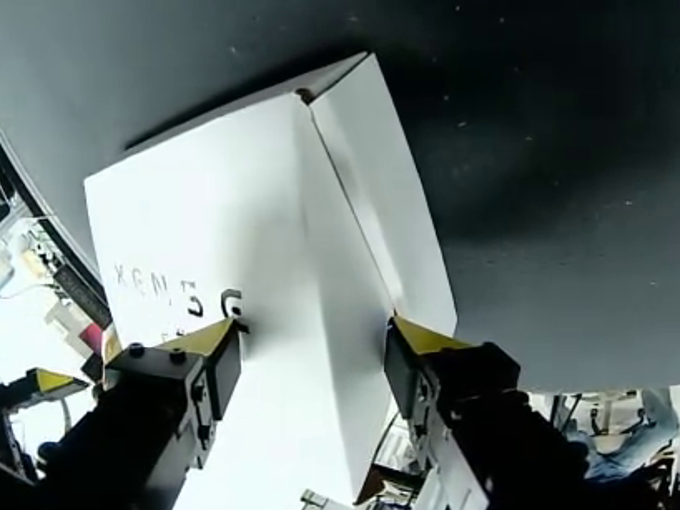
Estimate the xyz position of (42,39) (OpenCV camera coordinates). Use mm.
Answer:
(-234, -159, 158)

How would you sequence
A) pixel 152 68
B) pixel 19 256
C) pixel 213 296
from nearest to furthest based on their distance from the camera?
1. pixel 213 296
2. pixel 152 68
3. pixel 19 256

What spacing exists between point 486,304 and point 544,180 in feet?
0.246

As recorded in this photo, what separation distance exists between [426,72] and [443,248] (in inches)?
2.95

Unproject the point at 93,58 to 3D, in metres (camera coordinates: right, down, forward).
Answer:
(-0.152, -0.115, 0.151)

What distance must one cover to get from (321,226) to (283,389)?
0.197 feet

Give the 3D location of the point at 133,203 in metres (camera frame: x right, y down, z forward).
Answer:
(-0.091, -0.020, 0.134)

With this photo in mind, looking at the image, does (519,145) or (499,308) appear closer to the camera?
(519,145)

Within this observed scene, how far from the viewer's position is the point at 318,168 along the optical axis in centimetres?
8.9

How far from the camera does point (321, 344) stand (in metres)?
0.100

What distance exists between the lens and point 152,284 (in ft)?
0.468

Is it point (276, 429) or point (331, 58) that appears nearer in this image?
point (331, 58)

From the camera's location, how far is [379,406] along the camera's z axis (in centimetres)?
12.4

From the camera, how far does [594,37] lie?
0.062 metres

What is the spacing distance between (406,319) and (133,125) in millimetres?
191

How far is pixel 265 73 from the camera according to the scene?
11.8 cm

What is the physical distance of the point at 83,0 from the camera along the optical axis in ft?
0.388

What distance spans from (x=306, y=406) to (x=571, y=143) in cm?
12.0

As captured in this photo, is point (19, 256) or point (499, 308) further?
point (19, 256)

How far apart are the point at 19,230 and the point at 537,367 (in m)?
1.658

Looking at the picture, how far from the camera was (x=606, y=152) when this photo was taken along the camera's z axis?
0.275 feet

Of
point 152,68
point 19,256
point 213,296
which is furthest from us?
point 19,256

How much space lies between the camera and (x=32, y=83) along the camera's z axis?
8.40 inches
